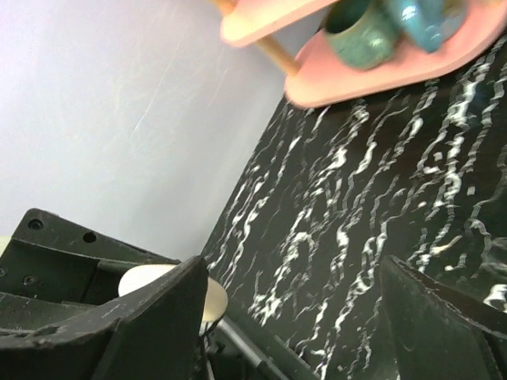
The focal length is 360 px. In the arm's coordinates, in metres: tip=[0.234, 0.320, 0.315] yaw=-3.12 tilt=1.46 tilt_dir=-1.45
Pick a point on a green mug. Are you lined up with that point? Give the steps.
Green mug: at (360, 34)
Going straight down, the gripper lands at: (500, 358)
Offset right in the picture ~ -0.026 m
Offset up in the picture ~ 0.413 m
Picture right, in the arm's axes = (cos(yaw), sin(yaw)) = (cos(-3.12), sin(-3.12)) = (-1.000, -0.022)
Picture up, in the arm's axes = (-sin(yaw), cos(yaw)) = (0.022, -1.000)
Move = offset right * picture right + offset up * picture up = -0.026 * (-1.000, -0.022) + 0.413 * (0.022, -1.000) = (0.035, -0.412) m
Goal = tip + move = (0.234, 0.320) + (0.035, -0.412) = (0.269, -0.092) m
Length of the move = sqrt(0.035**2 + (-0.412)**2) = 0.413 m
Lined up (within 0.02 m)? 0.413 >= 0.02, so no
